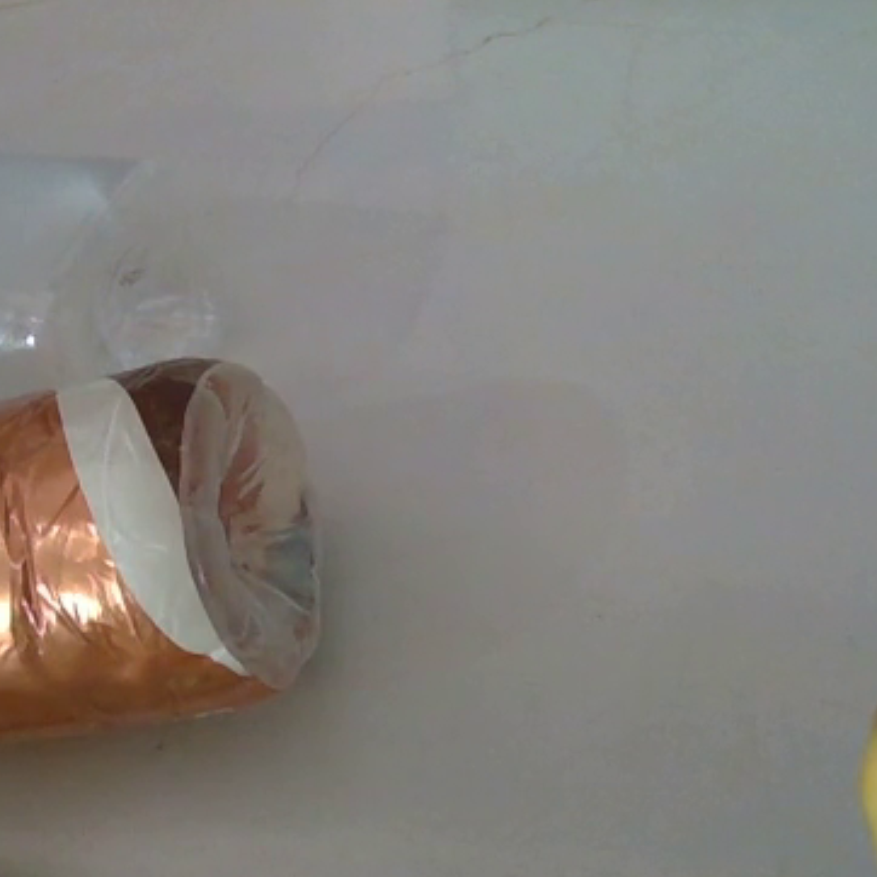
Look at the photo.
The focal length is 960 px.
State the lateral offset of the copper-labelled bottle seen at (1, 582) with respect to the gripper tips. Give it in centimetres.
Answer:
5.6 cm to the left
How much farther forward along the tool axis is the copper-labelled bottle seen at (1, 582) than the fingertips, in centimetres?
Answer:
3.9 cm
